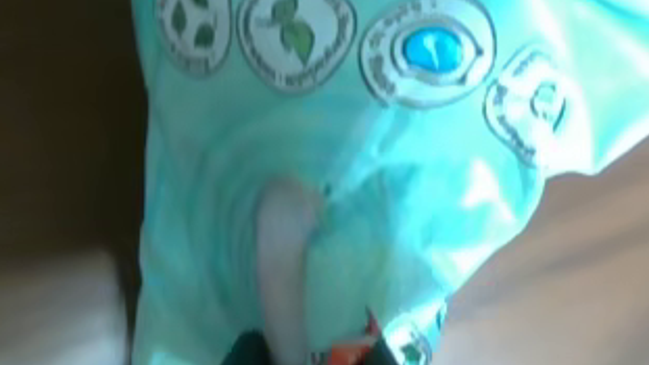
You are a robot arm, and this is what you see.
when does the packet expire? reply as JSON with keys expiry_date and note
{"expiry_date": null, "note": "can't tell, no readable date in the photo"}
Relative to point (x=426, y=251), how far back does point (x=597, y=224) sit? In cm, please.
6.2cm
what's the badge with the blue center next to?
It's next to other round badges, with a green-leaf one on its left.
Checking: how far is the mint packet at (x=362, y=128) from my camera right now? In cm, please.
8.0cm
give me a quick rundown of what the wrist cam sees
A shiny mint-green plastic packet fills most of the view, with a row of round printed badges across its upper part, some showing green leaves and one with a blue center. A blurry pale vertical shape shows in the lower middle, with dark and orange-red bits at the bottom edge. The background is out of focus, dark brown on the upper left and lighter grey-brown lower down.
